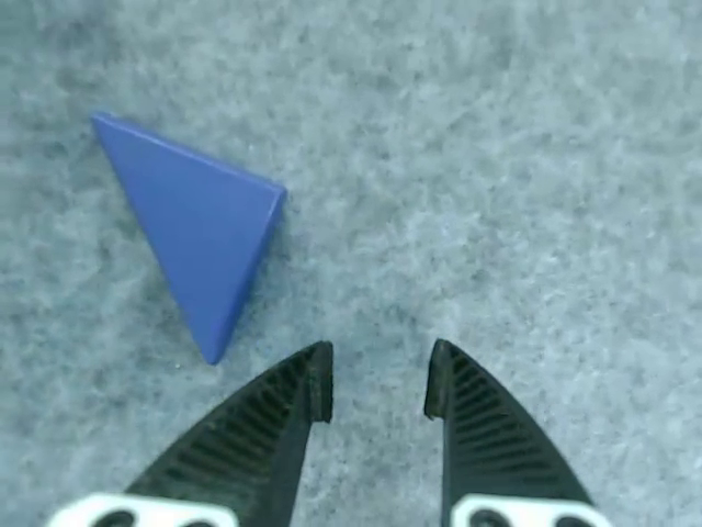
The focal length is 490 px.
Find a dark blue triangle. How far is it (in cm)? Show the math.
Pixel: (208, 214)
Edges: (149, 241), (272, 183)
Size in the image = sqrt((272 - 149)^2 + (241 - 183)^2) = 136 px
Physical size ≈ 3.1 cm
Depth = focal length * physical size / size in the image = 490 * 3.1 / 136 = 11.2 cm
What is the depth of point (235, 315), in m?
0.119
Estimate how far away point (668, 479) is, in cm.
12.9
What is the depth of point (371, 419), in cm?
12.8
